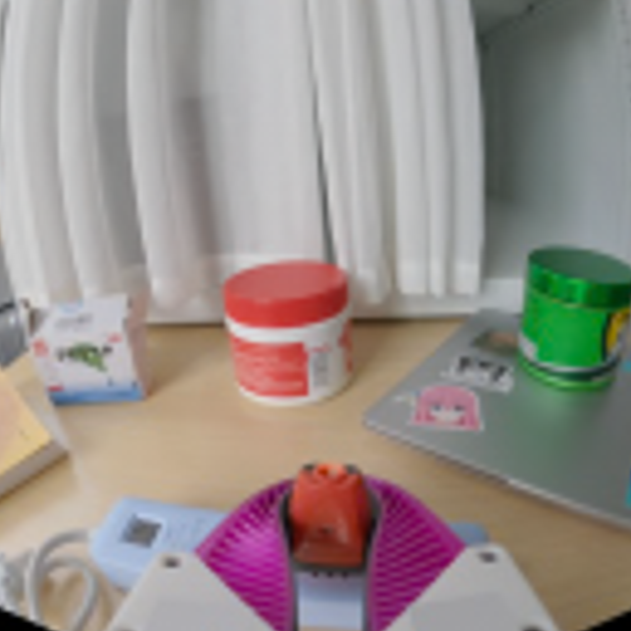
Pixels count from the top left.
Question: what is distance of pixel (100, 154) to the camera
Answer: Around 347 mm.

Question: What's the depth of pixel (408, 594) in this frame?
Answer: Around 78 mm.

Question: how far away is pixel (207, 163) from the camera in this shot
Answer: Around 377 mm.

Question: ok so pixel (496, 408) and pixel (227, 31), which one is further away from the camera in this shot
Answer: Pixel (227, 31).

